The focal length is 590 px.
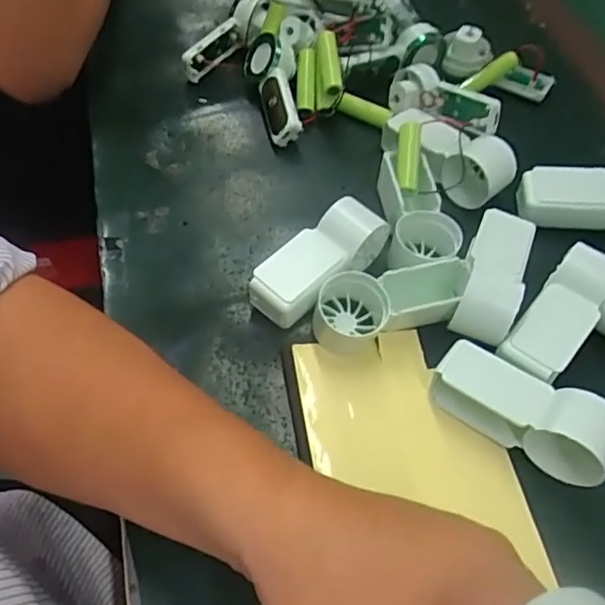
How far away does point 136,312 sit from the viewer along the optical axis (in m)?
0.356

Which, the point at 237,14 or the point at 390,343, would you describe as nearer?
the point at 390,343

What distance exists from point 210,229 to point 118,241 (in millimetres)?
61

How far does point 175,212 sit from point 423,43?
241 millimetres

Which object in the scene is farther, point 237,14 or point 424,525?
point 237,14

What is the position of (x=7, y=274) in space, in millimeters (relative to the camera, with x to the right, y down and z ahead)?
(-142, -14, 280)

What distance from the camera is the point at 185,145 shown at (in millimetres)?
448

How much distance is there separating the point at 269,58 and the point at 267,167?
9.7cm

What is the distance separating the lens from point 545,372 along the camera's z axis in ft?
1.053

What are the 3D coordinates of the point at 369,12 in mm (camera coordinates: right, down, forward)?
(52, -228, 475)

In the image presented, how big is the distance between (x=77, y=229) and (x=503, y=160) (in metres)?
0.359

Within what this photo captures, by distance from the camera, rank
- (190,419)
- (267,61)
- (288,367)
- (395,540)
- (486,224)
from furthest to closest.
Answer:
(267,61)
(486,224)
(288,367)
(190,419)
(395,540)

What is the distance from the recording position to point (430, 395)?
335mm

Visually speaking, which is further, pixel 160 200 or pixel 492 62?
pixel 492 62

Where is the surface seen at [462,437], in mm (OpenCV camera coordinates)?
(86, 73, 322)

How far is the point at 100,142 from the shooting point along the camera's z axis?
445mm

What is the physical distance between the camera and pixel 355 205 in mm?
364

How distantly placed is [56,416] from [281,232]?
0.197m

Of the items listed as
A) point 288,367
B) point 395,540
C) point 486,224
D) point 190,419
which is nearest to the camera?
point 395,540

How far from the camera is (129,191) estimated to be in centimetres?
41.5

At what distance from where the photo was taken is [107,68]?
0.503 meters

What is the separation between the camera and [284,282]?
335 mm

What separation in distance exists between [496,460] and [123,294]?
23.6 cm
